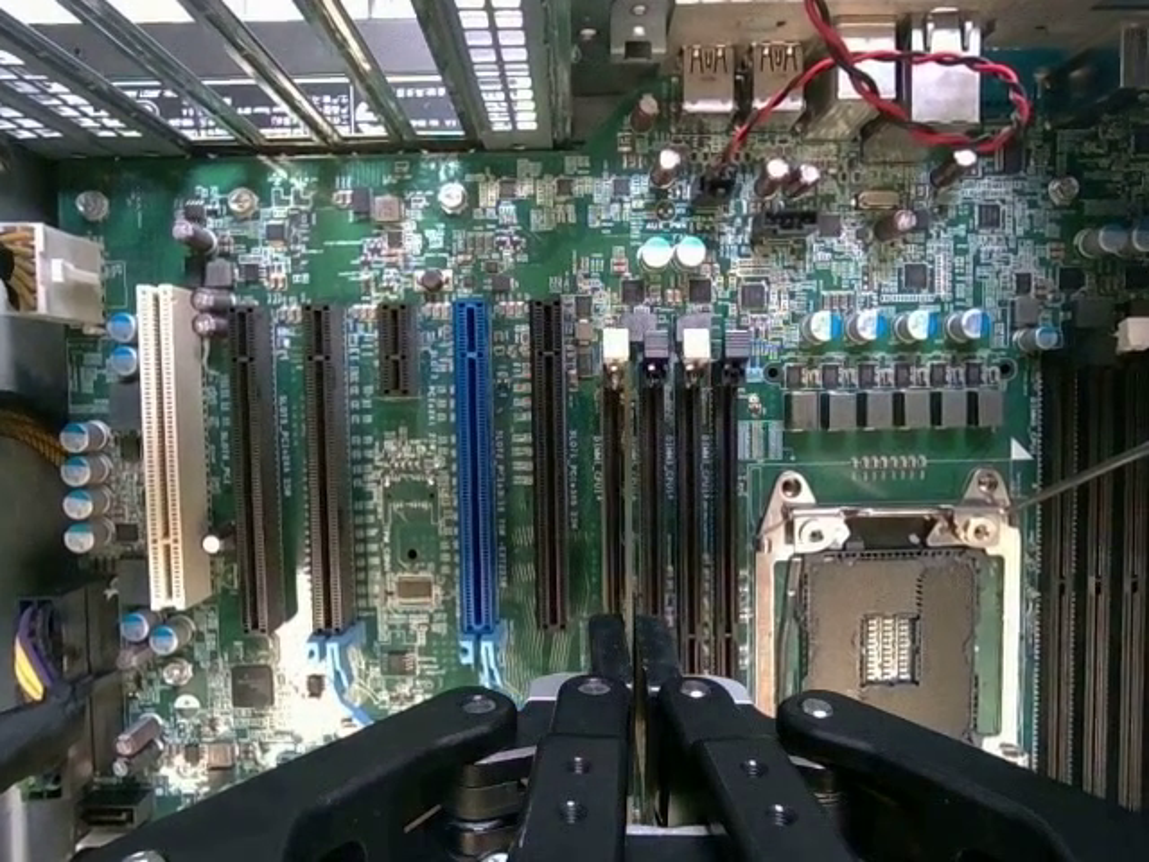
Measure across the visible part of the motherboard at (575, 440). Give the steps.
Physical size ≈ 26.8 cm
Opposite edges: (82, 468), (1038, 414)
Apparent size = sqrt((1038 - 82)^2 + (468 - 414)^2) = 958 px
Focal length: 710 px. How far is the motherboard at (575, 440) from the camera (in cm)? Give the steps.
Depth = focal length * physical size / apparent size = 710 * 26.8 / 958 = 19.9 cm
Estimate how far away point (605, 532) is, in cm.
19.9
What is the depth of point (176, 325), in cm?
18.5
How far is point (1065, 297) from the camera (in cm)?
19.9
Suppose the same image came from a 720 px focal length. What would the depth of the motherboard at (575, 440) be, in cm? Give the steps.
Depth = focal length * physical size / apparent size = 720 * 26.8 / 958 = 20.1 cm
